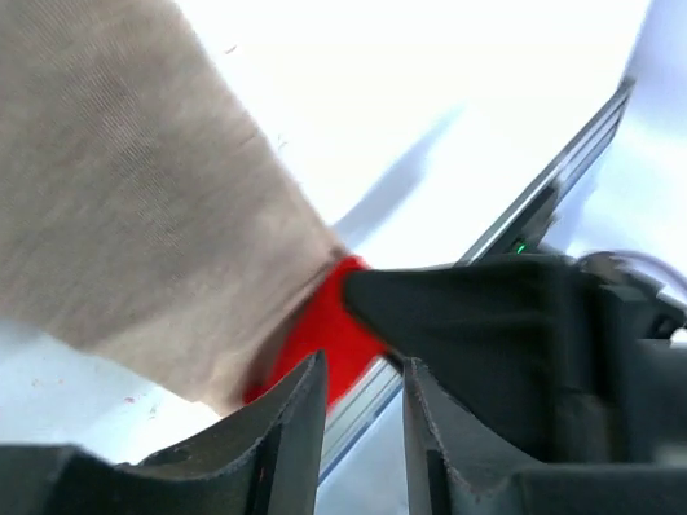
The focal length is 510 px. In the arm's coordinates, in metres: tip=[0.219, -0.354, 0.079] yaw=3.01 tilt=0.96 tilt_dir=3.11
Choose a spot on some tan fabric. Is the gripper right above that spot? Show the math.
Tan fabric: at (144, 230)
Spot straight below the gripper: (212, 275)
Error right in the picture ≈ -0.017 m
Error up in the picture ≈ 0.029 m
Picture right, in the arm's axes = (cos(yaw), sin(yaw)) = (cos(3.01), sin(3.01)) = (-0.991, 0.131)
Picture up, in the arm's axes = (-sin(yaw), cos(yaw)) = (-0.131, -0.991)
Move = error right · picture right + error up · picture up = -0.017 · (-0.991, 0.131) + 0.029 · (-0.131, -0.991) = (0.013, -0.031) m
New position = tip + move = (0.219, -0.354) + (0.013, -0.031) = (0.232, -0.385) m
Distance to move = √(0.013² + (-0.031)²) = 0.034 m
Lined up (within 0.02 m)? 0.034 ≥ 0.02, so no
